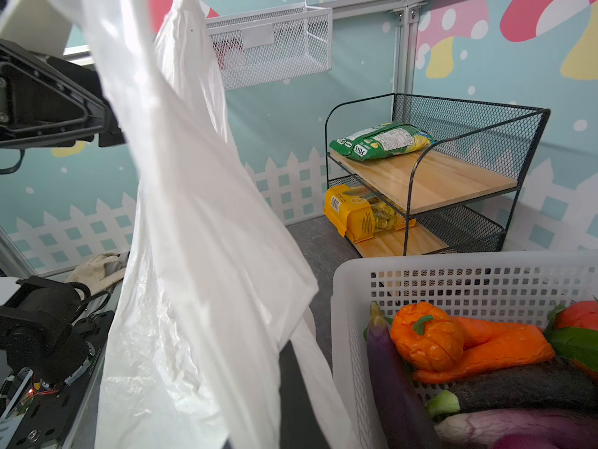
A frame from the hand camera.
> How far does the spot at 253,144 lie from the point of view of this shot? Roughly is fine. Tell me briefly.
Roughly 61cm.
> What's the range from the camera to the spot at 3,176? Roughly is fine. Answer in a sentence.
It's roughly 48cm from the lens.
> The spot at 95,252 vs the spot at 465,317, which is nearer the lens? Tell me briefly.
The spot at 465,317, it seems.
> How much distance separates the camera from the spot at 372,21? Roughly is fine. Tell me briefly.
57cm or so.
> Compute the depth of the spot at 19,304 in camera coordinates. Roughly is fine. Answer in a sentence.
The spot at 19,304 sits about 30cm away.
> Say how far the spot at 465,317 is from the spot at 372,21. Roughly is fine. Answer in a sentence.
The distance is about 59cm.
